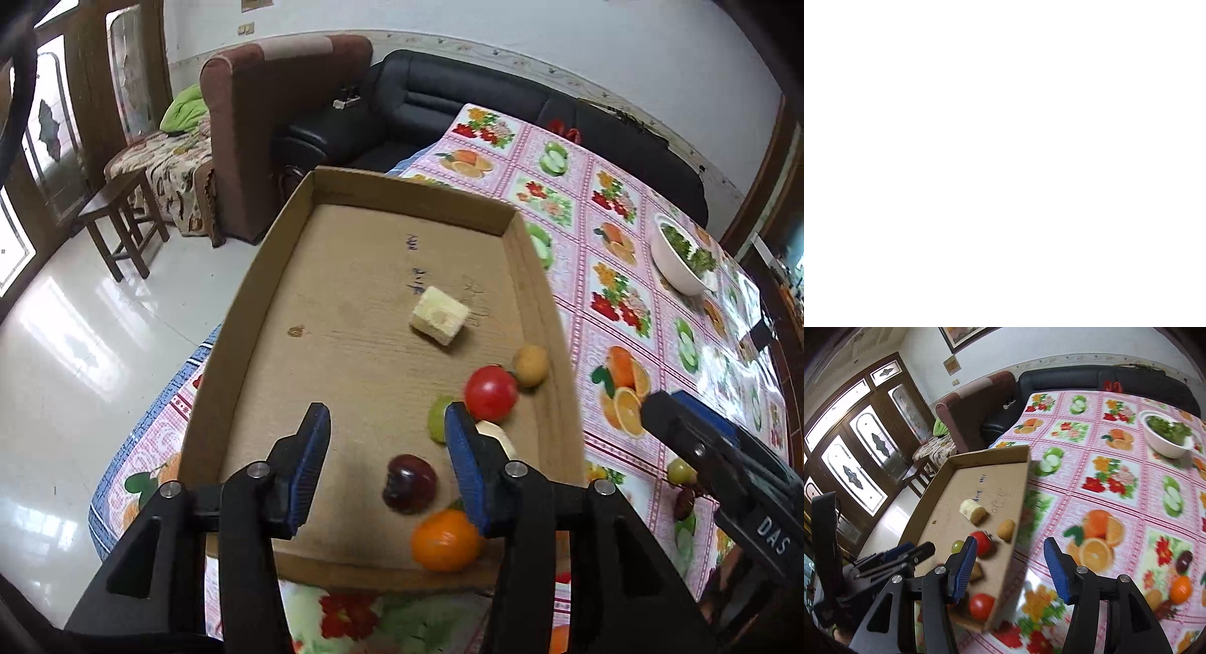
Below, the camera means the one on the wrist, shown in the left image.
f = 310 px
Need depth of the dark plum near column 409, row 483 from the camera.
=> Around 13.6 cm.
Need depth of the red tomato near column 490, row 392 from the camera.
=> Around 16.4 cm.
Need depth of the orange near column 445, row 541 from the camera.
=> Around 11.4 cm.
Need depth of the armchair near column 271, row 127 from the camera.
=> Around 101.1 cm.
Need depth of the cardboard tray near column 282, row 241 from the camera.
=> Around 22.3 cm.
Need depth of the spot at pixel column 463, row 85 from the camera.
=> Around 106.9 cm.
